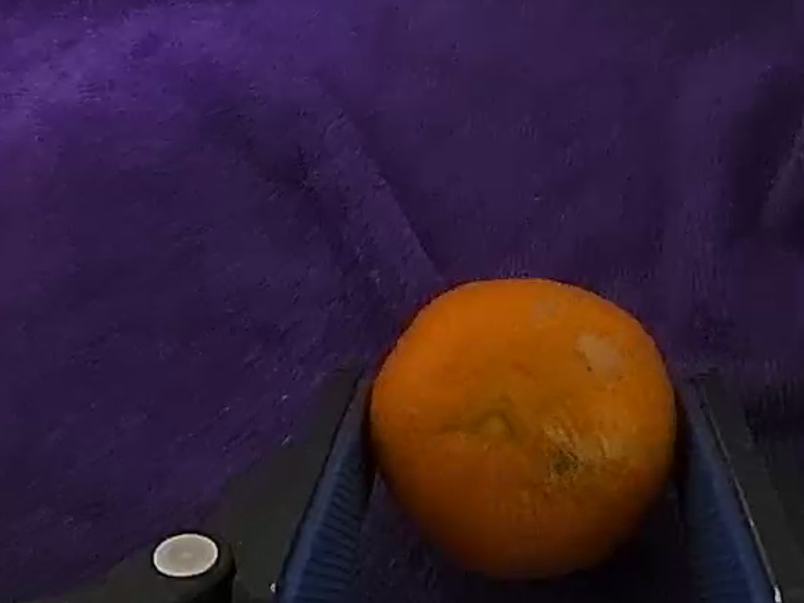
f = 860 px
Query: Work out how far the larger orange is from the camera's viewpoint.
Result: Approximately 0.092 m.
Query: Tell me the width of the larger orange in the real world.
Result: Approximately 0.038 m.
